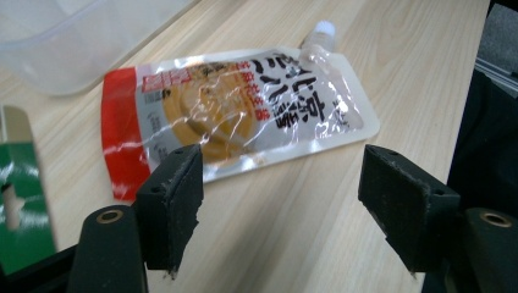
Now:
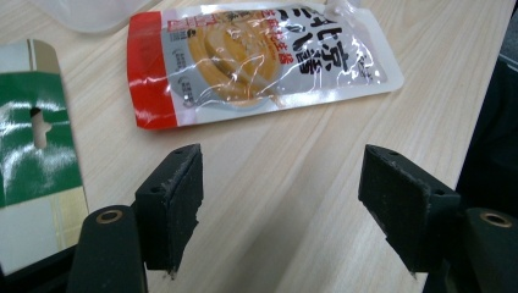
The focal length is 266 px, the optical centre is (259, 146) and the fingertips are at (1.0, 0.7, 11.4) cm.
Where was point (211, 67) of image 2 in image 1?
[187, 129]
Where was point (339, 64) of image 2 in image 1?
[315, 114]
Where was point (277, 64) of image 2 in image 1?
[254, 120]
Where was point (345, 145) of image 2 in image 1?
[325, 198]
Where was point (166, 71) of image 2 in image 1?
[141, 137]
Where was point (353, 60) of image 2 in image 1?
[330, 109]
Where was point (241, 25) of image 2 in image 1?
[216, 80]
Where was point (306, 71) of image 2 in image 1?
[283, 125]
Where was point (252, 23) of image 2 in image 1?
[227, 78]
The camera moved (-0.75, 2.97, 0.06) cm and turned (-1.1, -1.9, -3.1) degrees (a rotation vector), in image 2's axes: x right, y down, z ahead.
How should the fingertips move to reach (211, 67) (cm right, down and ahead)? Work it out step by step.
Match in image 1: (187, 129)
Lens distortion: small
Corrected for the turn = (187, 129) rotated by (1.1, 1.9, 3.1) degrees = (197, 120)
Parallax in y = 120 - 67 = 53 px
Pixels from centre = 120 - 146 = -26 px
Depth = (focal length × move down - pixels from centre × move ahead) / parallax = (266 × 2.97 - (-26) × 0.06) / 53 = (790.02 - (-1.56)) / 53 = 791.58 / 53 = 14.9 cm
Right of the camera = (x - centre x) × depth / focal length = (211 - 259) × 14.9 / 266 = -2.7 cm
Down from the camera = (y - centre y) × depth / focal length = (67 - 146) × 14.9 / 266 = -4.4 cm
Offset = (right, down, depth) - fingertips = (-2.7, -4.4, 14.9) - (1.0, 0.7, 11.4) = (-3.7, -5.1, 3.5) cm
Would closing now pinch that exact spot? no
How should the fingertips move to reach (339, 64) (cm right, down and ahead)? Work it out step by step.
Match in image 1: (315, 114)
Lens distortion: small
Corrected for the turn = (315, 114) rotated by (1.1, 1.9, 3.1) degrees = (326, 112)
Parallax in y = 112 - 64 = 48 px
Pixels from centre = 112 - 146 = -34 px
Depth = (focal length × move down - pixels from centre × move ahead) / parallax = (266 × 2.97 - (-34) × 0.06) / 48 = (790.02 - (-2.04)) / 48 = 792.06 / 48 = 16.5 cm
Right of the camera = (x - centre x) × depth / focal length = (339 - 259) × 16.5 / 266 = 5.0 cm
Down from the camera = (y - centre y) × depth / focal length = (64 - 146) × 16.5 / 266 = -5.1 cm
Offset = (right, down, depth) - fingertips = (5.0, -5.1, 16.5) - (1.0, 0.7, 11.4) = (4.0, -5.8, 5.1) cm
Would closing now pinch that exact spot? no
